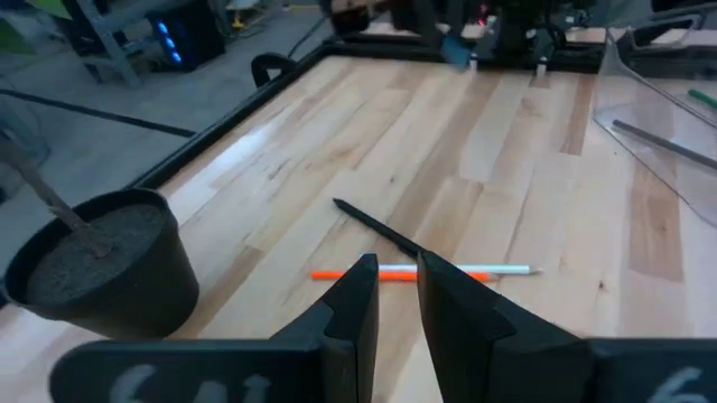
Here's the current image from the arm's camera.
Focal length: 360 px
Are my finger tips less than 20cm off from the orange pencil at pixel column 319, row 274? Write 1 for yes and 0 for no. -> 0
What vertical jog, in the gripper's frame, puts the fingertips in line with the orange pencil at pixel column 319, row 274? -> 12.6cm down
